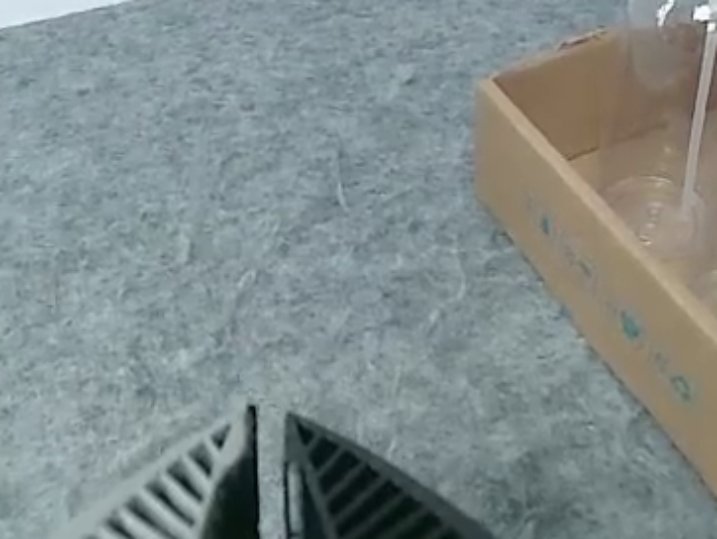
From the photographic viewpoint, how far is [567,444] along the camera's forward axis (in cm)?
27.8

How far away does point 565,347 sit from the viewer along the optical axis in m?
0.301

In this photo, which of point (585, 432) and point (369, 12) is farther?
point (369, 12)

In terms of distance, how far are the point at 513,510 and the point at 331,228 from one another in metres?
0.136

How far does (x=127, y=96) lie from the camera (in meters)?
0.425

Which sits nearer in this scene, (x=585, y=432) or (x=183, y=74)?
(x=585, y=432)

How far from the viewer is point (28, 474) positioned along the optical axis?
29.1cm

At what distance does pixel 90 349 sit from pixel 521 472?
0.159 metres

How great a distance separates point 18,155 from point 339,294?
174mm

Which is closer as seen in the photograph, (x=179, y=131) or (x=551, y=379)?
(x=551, y=379)

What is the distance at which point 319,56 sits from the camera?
434mm

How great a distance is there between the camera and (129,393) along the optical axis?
0.305m

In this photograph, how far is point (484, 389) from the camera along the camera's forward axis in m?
0.294

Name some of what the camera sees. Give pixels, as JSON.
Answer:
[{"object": "box", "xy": [652, 327]}]

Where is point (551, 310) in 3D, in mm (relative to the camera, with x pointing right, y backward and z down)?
(67, -311, 14)

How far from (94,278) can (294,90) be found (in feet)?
0.439

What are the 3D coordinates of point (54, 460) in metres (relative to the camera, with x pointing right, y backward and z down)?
(-0.100, -0.292, 0.063)

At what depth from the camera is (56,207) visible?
0.376 meters
